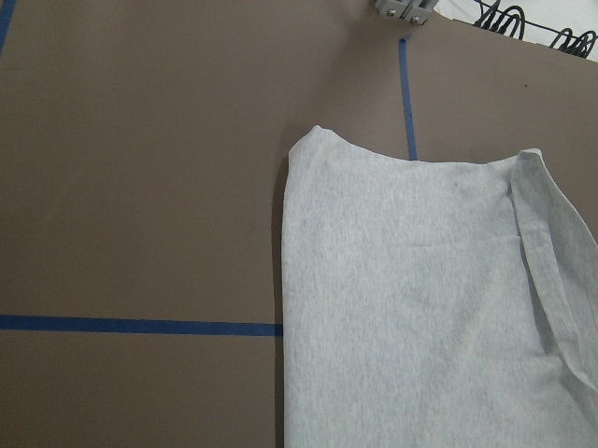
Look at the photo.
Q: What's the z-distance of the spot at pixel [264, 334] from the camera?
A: about 13.9 inches
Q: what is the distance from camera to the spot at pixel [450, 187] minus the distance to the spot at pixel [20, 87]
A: about 4.3 inches
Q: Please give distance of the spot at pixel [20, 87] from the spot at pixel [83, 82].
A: about 1.9 inches
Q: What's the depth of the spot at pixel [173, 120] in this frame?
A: about 15.5 inches
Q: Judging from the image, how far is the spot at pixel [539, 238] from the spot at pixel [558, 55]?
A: about 12.1 inches
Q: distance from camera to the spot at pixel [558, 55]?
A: about 23.9 inches
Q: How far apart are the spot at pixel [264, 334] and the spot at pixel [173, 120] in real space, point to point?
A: about 8.1 inches
